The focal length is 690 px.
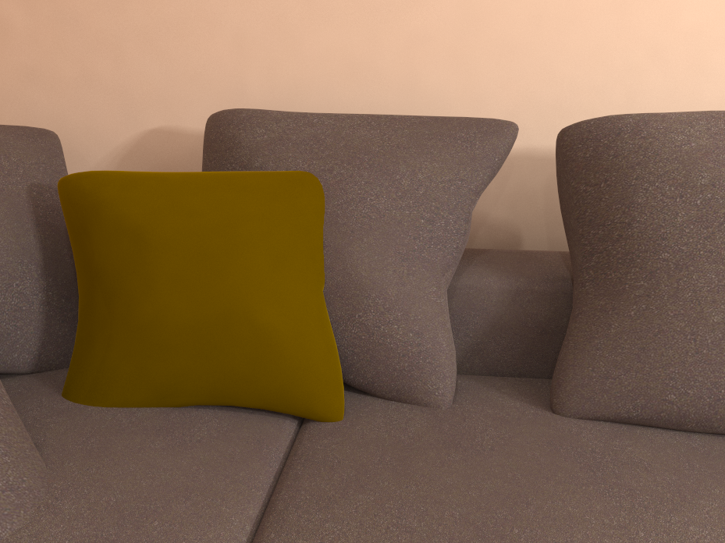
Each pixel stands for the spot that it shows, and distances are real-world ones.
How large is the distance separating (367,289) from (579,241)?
437 millimetres

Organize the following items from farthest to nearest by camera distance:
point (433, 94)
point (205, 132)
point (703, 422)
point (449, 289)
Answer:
point (433, 94) > point (205, 132) > point (449, 289) > point (703, 422)

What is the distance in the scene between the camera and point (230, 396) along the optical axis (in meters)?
1.30

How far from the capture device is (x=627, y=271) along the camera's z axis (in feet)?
4.24

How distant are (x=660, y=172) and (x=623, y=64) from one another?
603 millimetres

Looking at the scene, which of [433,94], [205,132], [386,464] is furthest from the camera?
[433,94]

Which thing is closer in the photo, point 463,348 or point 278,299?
point 278,299

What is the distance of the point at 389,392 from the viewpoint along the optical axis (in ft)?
4.54

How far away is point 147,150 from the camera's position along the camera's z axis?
77.7 inches

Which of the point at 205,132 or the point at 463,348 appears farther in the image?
the point at 205,132

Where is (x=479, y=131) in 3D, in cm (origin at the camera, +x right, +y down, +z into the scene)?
(26, -31, 151)

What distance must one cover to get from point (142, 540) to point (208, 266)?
505 mm

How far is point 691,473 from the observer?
1.11 m

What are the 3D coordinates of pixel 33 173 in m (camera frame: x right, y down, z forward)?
(-0.75, -0.22, 1.58)

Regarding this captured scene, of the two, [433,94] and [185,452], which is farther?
[433,94]

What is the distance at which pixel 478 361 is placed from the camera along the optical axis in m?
1.55

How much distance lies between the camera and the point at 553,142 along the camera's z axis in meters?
1.83

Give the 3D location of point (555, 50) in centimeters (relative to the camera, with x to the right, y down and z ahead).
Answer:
(49, -57, 176)

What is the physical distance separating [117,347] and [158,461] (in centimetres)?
26

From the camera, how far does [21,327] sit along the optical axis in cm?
144

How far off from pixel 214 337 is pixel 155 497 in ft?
1.04

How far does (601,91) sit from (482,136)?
0.49 m

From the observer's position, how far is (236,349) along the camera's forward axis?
1.28 metres
